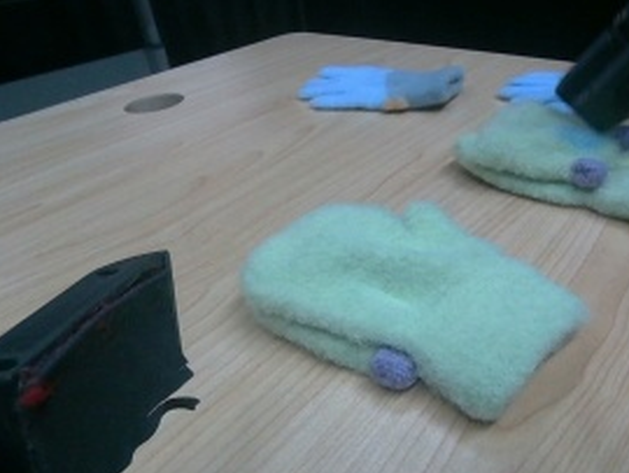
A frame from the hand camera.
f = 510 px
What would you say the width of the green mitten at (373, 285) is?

104 millimetres

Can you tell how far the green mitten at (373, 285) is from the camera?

180 millimetres

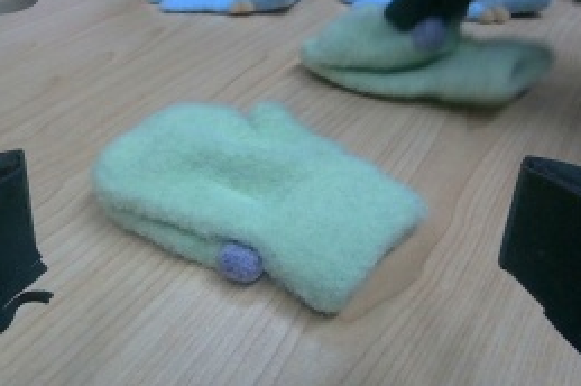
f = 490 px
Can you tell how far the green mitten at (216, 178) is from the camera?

181 millimetres

